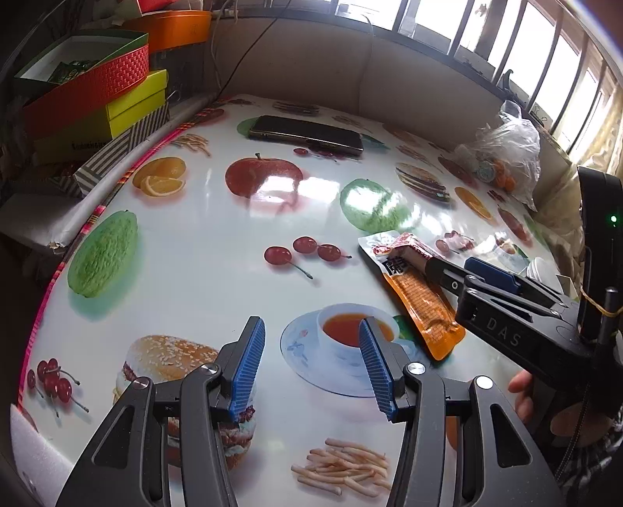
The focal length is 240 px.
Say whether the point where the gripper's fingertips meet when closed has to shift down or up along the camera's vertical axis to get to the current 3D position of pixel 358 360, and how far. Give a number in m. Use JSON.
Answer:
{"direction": "down", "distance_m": 0.030}

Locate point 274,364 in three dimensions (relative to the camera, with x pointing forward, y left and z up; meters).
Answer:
(0.135, 0.021, -0.062)

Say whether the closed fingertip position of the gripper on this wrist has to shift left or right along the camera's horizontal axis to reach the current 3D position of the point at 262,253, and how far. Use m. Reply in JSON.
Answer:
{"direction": "left", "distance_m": 0.036}

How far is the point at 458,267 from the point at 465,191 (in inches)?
11.15

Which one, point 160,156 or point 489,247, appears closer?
point 160,156

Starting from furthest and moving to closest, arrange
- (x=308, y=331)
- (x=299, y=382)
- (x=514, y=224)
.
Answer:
(x=514, y=224) → (x=308, y=331) → (x=299, y=382)

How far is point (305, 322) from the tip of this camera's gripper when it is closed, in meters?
0.026

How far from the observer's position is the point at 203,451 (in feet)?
0.137

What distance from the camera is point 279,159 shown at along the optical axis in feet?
0.867

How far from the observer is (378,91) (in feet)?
1.359

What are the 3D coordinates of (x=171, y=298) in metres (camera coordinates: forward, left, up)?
(0.144, 0.095, -0.025)

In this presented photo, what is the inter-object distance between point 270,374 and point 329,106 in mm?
523

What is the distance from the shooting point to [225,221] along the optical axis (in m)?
0.193

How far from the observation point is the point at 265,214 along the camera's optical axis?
20.6 centimetres

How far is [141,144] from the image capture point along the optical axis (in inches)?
10.19

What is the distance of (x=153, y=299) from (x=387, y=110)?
556 mm

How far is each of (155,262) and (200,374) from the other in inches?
4.79

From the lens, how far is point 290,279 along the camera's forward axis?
0.173 meters

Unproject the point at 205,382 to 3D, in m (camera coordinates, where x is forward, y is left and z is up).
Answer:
(0.069, 0.035, -0.041)

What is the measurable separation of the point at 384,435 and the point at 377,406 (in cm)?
2.2

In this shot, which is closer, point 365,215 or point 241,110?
point 365,215

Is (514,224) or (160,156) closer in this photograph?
(160,156)

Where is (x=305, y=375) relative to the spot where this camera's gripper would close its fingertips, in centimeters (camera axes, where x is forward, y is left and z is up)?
(0.4, 0.3, -3.4)

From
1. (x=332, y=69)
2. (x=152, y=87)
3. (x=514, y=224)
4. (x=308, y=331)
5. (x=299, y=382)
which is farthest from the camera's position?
(x=332, y=69)

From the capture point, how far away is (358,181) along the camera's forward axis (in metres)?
0.266

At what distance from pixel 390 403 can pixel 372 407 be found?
76 millimetres

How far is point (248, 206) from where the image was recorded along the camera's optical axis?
20.8 cm
